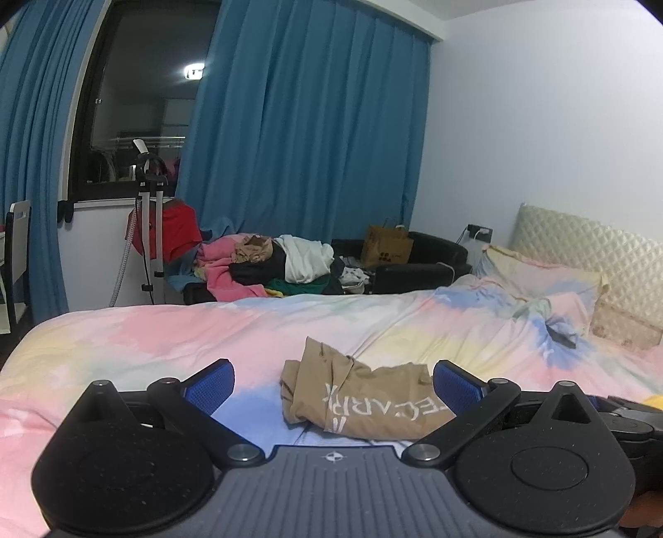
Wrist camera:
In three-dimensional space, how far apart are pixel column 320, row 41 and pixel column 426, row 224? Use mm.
My estimate is 1459 mm.

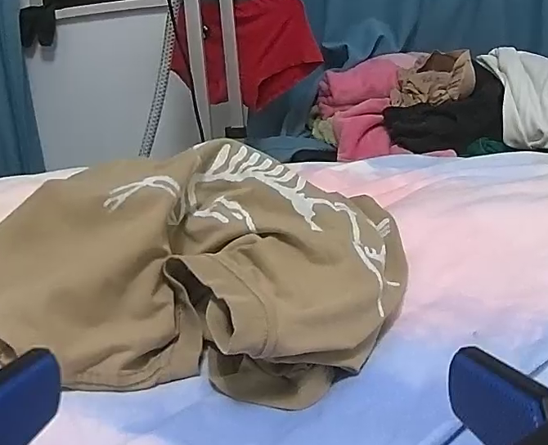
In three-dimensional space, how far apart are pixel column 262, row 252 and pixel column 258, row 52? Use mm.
My estimate is 1024 mm.

